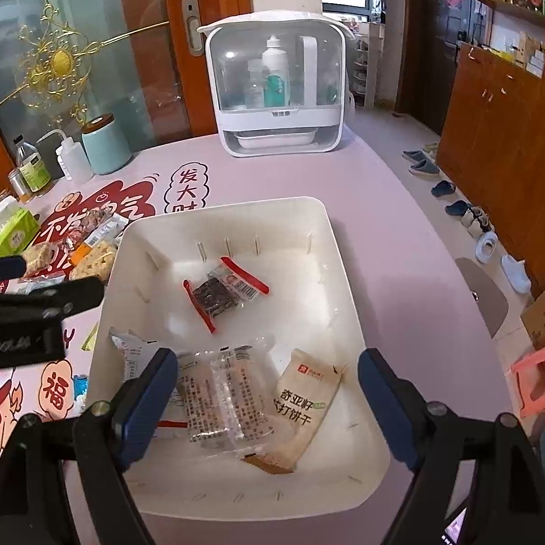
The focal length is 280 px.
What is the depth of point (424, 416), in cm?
7.0
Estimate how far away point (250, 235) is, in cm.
35.5
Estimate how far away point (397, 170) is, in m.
1.744
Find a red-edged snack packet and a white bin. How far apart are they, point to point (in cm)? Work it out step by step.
Red-edged snack packet: at (229, 286), depth ≈ 34.9 cm
White bin: at (283, 241), depth ≈ 36.6 cm
Gap across the image ≈ 9.0 cm
Depth gap = 36.6 − 34.9 = 1.7 cm
Total distance = √(gap across the image² + depth gap²) = √(9.0² + 1.7²) = 9.2 cm
